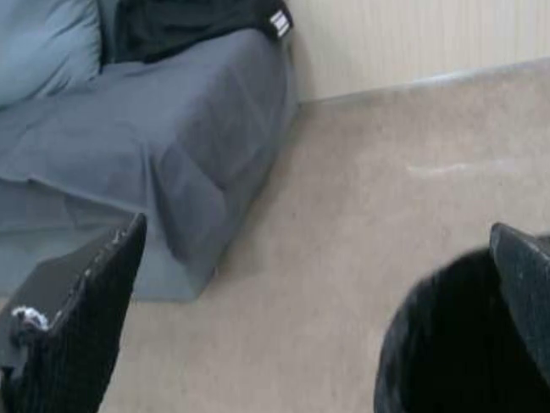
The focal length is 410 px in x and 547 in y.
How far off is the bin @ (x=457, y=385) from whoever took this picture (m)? Maybe 0.374 m.
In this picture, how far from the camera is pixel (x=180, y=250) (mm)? 767 mm from the camera.
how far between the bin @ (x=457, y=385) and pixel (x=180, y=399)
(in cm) 46.9 cm
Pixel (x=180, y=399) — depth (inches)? About 27.1 in from the camera.
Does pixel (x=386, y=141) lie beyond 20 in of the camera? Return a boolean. true
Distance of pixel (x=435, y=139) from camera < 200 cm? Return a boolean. true
